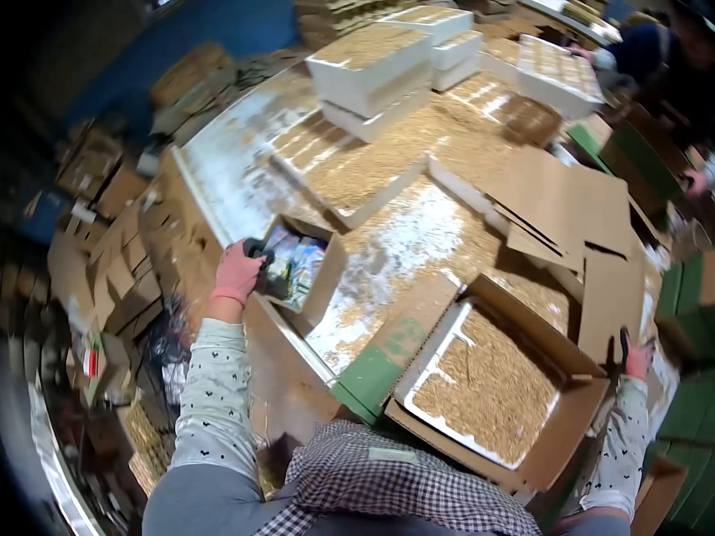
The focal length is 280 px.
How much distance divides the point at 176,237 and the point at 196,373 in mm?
1957

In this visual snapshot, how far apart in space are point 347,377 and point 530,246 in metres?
0.442

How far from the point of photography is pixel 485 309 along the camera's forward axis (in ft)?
1.176

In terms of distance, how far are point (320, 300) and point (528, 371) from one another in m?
0.416

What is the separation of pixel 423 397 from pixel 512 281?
36.8 centimetres

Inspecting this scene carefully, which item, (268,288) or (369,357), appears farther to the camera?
(268,288)

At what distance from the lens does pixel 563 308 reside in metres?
0.497

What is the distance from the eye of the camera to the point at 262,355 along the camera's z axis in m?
1.481

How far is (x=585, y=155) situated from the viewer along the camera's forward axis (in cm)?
61.7

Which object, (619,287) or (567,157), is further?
(567,157)

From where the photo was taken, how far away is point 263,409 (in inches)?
53.59

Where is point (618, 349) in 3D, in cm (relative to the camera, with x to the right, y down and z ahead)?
(57.5, 18.2, 38.2)

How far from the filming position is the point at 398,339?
1.560 ft

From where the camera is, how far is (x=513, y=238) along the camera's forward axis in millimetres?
487

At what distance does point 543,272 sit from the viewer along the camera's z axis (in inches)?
20.88

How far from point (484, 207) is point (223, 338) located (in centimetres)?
56.3

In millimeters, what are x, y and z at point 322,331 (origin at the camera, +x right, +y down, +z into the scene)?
(-76, 134, 572)

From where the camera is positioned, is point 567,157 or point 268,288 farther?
point 567,157

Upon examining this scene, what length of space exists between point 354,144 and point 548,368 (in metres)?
0.642

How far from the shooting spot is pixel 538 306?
0.512 metres

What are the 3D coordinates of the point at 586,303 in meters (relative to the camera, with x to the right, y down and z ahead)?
(0.479, 0.073, 0.428)
